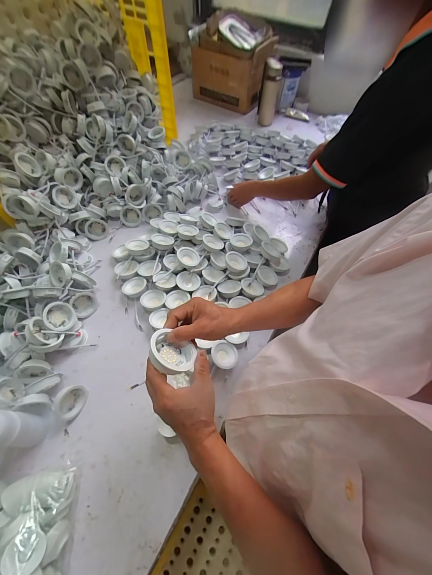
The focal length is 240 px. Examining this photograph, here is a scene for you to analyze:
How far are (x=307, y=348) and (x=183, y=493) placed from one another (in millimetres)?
454

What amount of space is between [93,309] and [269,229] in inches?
25.18

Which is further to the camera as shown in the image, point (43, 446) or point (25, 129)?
point (25, 129)

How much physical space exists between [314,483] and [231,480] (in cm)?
10.0

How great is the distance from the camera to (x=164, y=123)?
108.9cm

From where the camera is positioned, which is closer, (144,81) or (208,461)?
(208,461)

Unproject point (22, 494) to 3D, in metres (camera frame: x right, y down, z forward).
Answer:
(-0.362, 0.388, 0.441)

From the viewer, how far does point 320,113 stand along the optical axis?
125.9 cm

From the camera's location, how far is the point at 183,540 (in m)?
0.951

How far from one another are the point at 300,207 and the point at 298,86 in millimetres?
759

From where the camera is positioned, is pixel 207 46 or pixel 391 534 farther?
pixel 207 46

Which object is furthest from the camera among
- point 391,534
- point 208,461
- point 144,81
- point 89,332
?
point 144,81

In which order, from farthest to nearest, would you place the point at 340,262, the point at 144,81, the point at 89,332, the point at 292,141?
1. the point at 292,141
2. the point at 144,81
3. the point at 89,332
4. the point at 340,262

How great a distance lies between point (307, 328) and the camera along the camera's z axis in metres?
0.314

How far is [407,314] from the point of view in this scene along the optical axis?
19.0 centimetres

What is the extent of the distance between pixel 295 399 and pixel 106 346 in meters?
0.530

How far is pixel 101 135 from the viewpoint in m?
0.847

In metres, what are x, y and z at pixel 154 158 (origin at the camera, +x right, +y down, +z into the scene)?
(-0.235, -0.492, 0.893)

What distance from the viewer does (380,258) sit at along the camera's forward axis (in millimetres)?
238

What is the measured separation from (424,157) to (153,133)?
36.15 inches

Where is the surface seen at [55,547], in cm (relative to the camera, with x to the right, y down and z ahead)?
(-28.0, 45.6, 41.2)

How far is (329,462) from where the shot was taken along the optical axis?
21.0 cm

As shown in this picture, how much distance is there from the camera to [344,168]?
59.8cm
